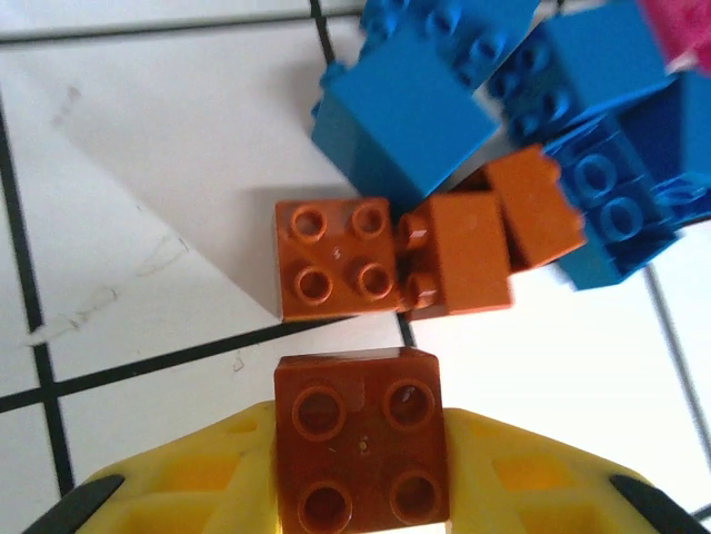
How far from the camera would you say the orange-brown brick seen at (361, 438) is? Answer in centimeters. I'd say 8.2 centimeters.
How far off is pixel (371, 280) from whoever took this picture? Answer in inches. Its depth is about 4.6 inches.
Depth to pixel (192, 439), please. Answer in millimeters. Around 75 millimeters.
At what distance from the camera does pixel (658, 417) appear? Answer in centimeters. Pixel (658, 417) sits about 15.5 centimeters away.
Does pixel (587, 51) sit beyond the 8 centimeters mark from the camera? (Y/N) Y.
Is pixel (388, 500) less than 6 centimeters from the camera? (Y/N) N.
